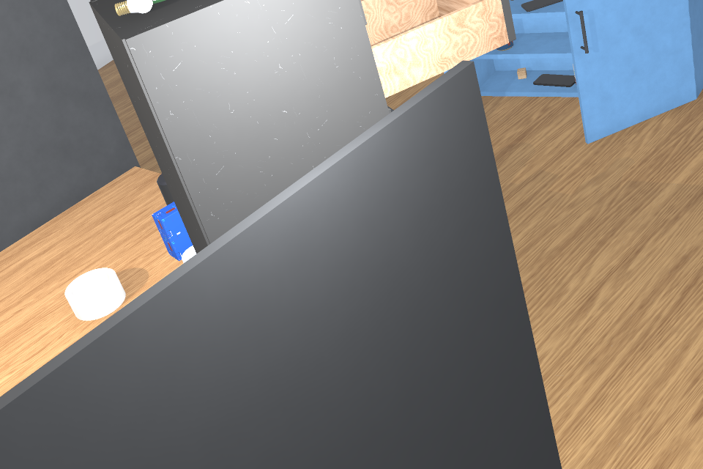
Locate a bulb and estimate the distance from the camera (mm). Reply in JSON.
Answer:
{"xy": [133, 6], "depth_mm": 1248}

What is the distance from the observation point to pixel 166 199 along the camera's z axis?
194.0cm

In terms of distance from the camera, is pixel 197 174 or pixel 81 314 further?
pixel 81 314

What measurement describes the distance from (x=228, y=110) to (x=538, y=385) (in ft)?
2.504

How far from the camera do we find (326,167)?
1.207m

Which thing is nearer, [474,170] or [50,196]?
[474,170]

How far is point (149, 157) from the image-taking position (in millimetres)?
3966

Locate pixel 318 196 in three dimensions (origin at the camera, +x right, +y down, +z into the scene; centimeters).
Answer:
(-4.2, -4.8, 120.1)

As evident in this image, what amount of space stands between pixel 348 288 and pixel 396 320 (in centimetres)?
12.0

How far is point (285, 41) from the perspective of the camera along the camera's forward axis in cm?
126.6

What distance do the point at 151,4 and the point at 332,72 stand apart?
25.7 centimetres

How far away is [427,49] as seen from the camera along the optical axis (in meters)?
1.385

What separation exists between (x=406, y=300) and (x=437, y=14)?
0.525m

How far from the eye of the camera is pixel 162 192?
1.933m

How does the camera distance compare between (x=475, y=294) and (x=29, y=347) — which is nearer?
(x=475, y=294)

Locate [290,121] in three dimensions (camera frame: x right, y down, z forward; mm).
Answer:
(-84, -156, 1315)

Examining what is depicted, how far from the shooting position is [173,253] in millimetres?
1886

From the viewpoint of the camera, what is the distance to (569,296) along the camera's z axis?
8.112ft
